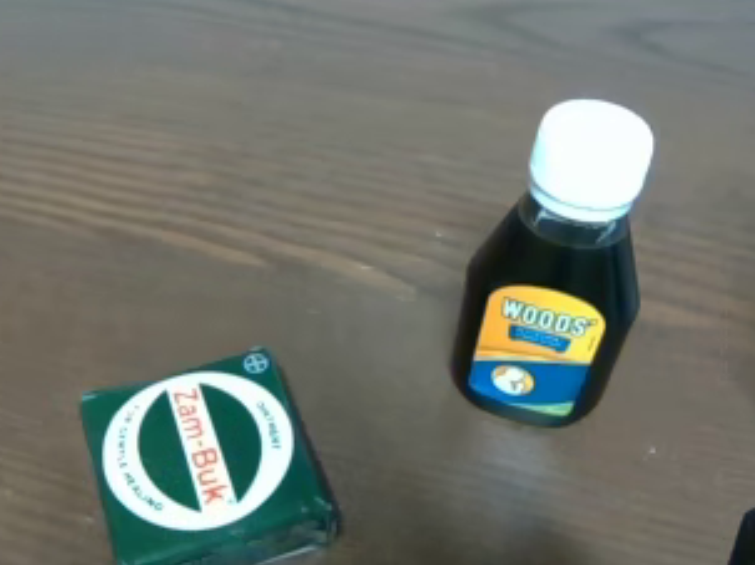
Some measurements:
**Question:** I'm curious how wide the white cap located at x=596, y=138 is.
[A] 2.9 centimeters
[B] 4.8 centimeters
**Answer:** A

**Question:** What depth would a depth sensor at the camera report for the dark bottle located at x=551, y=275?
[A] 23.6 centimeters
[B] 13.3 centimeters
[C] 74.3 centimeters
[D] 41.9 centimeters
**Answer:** A

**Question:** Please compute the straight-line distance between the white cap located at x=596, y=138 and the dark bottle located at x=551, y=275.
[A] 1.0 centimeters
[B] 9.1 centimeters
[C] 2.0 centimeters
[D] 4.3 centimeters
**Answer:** D

